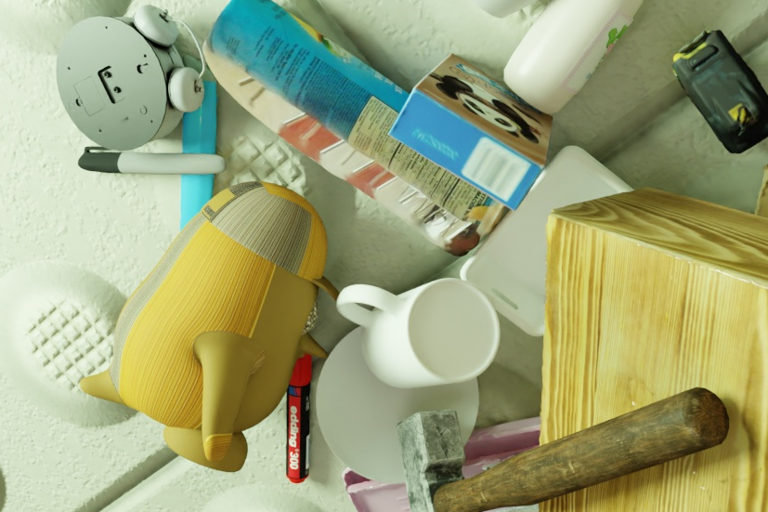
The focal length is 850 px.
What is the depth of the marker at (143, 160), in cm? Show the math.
Opposite edges: (79, 158), (225, 167)
Actual size across the line of sight ≈ 11.3 cm
Size in pixels = √((225 − 79)² + (167 − 158)²) = 146 px
Distance = focal length × actual size / size in pixels = 850 × 11.3 / 146 = 65.8 cm
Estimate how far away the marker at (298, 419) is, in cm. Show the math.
Opposite edges: (301, 356), (296, 483)
Actual size across the line of sight ≈ 11.1 cm
Size in pixels = √((301 − 296)² + (483 − 356)²) = 127 px
Distance = focal length × actual size / size in pixels = 850 × 11.1 / 127 = 74.3 cm
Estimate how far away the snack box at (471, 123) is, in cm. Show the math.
Opposite edges: (412, 89), (541, 170)
Actual size across the line of sight ≈ 9.7 cm
Size in pixels = √((541 − 412)² + (170 − 89)²) = 152 px
Distance = focal length × actual size / size in pixels = 850 × 9.7 / 152 = 54.2 cm
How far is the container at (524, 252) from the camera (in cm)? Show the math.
Opposite edges: (609, 169), (496, 311)
Actual size across the line of sight ≈ 13.1 cm
Size in pixels = √((609 − 496)² + (311 − 169)²) = 181 px
Distance = focal length × actual size / size in pixels = 850 × 13.1 / 181 = 61.5 cm
